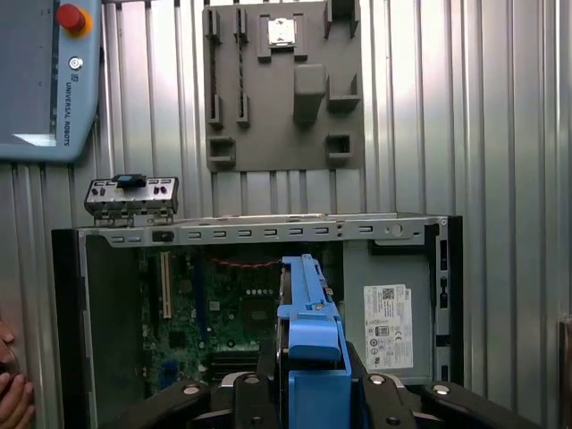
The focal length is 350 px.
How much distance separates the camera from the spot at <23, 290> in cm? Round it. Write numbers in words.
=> Forty-nine centimetres.
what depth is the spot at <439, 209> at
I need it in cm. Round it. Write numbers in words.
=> Forty-seven centimetres.
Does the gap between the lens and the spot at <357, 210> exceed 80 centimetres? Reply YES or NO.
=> NO.
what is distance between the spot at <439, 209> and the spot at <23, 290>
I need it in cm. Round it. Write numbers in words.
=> Fifty-nine centimetres.
